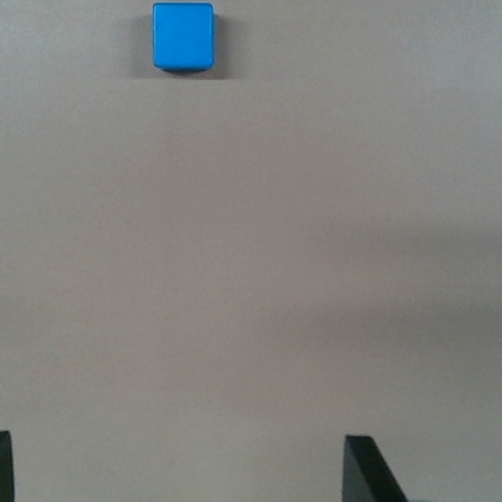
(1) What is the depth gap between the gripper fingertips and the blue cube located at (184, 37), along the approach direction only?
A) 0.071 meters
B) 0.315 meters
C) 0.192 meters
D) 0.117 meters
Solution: B
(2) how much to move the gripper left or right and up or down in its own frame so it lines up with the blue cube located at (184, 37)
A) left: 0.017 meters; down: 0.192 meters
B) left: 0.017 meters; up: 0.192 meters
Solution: B
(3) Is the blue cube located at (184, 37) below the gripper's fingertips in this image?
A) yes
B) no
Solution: B
